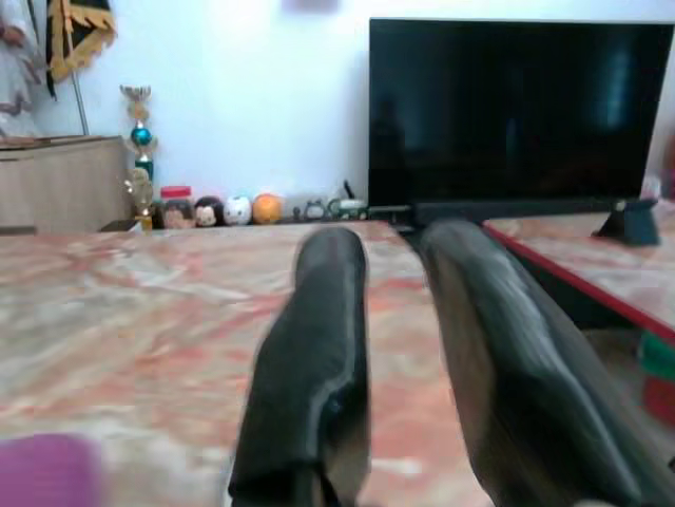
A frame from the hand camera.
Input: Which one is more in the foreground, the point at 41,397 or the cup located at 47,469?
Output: It's the cup located at 47,469.
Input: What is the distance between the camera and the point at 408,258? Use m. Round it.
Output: Approximately 0.71 metres.
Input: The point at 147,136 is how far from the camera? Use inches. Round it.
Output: That's 58 inches.
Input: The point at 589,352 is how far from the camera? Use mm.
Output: That's 69 millimetres.
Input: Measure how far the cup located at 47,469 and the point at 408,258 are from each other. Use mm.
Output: It's about 581 millimetres.
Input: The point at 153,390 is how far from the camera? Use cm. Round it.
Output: I'd say 37 centimetres.
